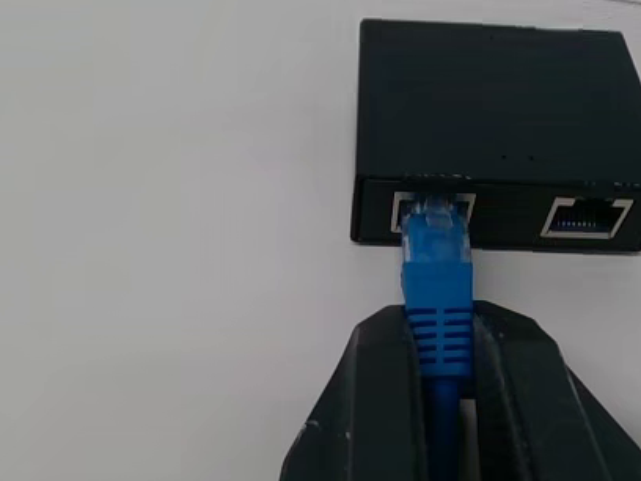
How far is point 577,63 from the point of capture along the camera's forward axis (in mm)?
115

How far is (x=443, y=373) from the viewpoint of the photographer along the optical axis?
0.085 m

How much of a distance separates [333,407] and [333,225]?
0.060 metres

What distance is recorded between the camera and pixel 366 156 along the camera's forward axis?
0.102 meters

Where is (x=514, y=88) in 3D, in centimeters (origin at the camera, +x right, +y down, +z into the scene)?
(3.5, -2.7, 11.0)

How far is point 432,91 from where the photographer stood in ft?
0.361

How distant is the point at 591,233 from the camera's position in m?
0.113

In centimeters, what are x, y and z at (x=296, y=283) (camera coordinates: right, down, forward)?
(-0.4, 0.8, 11.7)

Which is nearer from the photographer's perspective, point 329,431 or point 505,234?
point 329,431

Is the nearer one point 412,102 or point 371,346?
point 371,346

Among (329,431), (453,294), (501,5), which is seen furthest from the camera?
(501,5)

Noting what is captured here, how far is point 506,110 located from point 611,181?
2.2cm

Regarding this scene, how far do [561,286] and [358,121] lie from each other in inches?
1.91

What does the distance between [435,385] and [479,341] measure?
0.034 ft

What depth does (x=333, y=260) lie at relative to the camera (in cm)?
12.0

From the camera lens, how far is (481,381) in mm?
77

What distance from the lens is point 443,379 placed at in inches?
3.38

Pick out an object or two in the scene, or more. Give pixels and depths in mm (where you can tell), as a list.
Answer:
- blue Ethernet cable [437, 260]
- small black box [508, 128]: 105 mm
